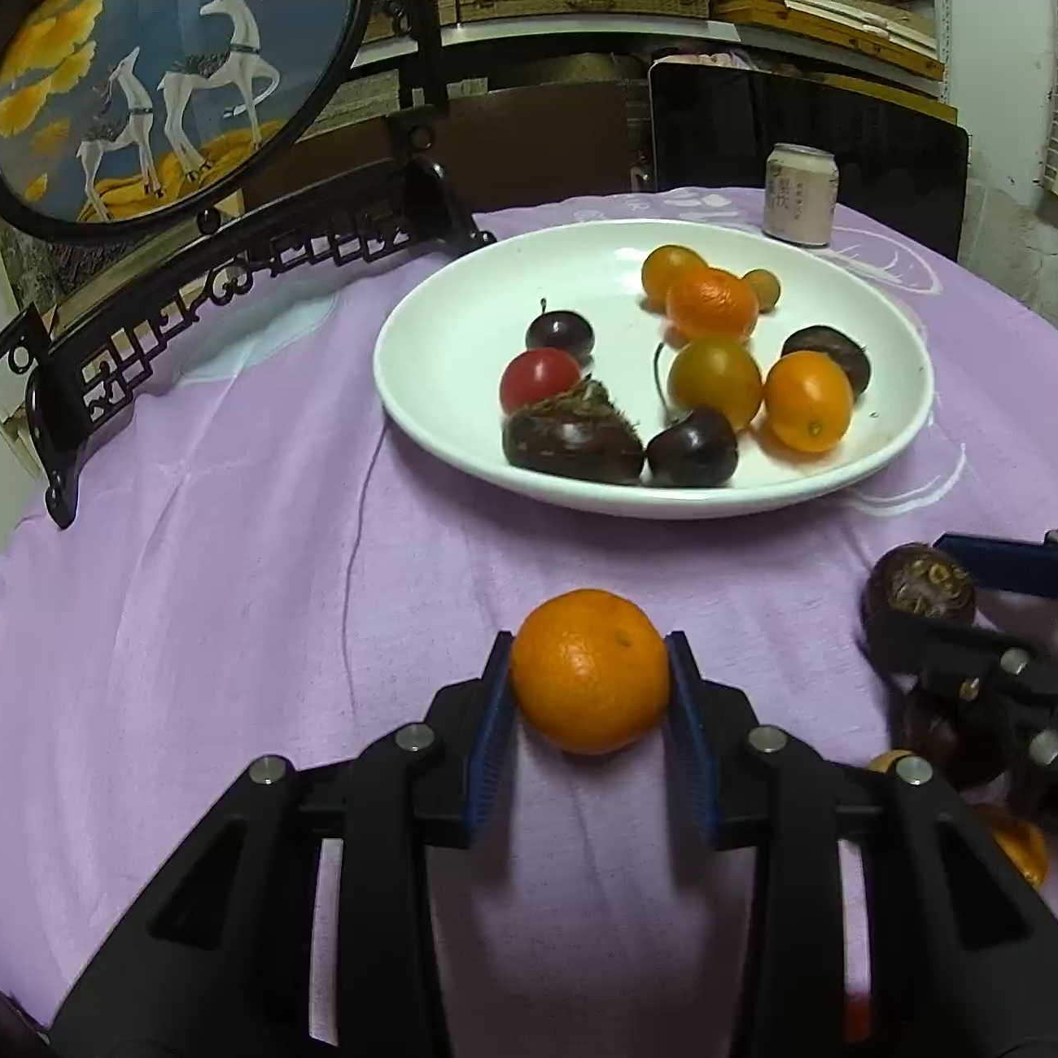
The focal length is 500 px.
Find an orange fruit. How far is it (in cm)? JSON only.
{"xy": [589, 670], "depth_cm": 9.8}
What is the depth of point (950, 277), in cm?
32.1
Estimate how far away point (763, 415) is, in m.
0.19
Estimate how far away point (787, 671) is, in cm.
13.0
